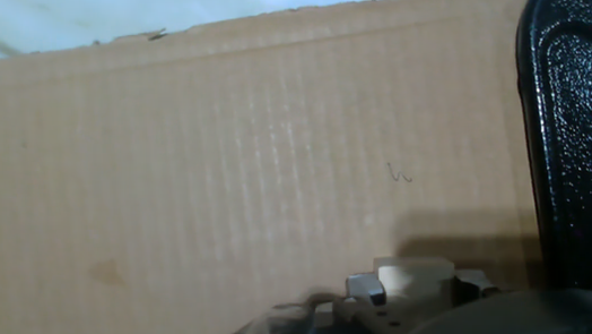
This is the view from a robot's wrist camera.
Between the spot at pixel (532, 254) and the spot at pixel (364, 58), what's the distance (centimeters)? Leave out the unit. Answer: 12
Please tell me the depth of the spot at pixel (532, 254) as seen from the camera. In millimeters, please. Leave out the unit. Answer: 222
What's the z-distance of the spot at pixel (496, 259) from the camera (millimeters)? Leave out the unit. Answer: 223
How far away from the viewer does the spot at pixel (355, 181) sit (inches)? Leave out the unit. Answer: 9
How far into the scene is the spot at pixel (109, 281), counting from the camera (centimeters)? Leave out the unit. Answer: 24
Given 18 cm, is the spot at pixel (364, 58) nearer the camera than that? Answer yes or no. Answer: no
